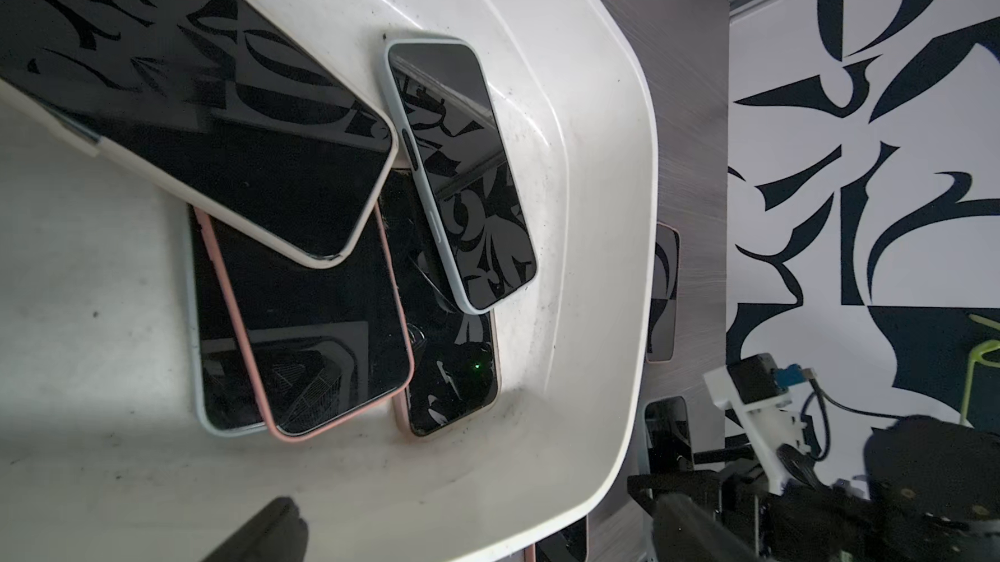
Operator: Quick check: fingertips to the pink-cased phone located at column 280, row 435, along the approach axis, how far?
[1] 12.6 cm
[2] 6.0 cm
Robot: 2
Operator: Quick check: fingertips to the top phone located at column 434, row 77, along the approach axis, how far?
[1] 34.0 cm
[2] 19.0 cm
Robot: 2
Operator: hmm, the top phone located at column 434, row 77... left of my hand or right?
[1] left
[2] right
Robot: 1
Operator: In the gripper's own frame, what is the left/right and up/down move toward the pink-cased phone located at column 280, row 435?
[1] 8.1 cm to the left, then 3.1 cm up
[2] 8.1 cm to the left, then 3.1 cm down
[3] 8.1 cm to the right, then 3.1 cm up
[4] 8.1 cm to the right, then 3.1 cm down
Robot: 2
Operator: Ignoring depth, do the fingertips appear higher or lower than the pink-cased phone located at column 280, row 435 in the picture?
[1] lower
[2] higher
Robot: 1
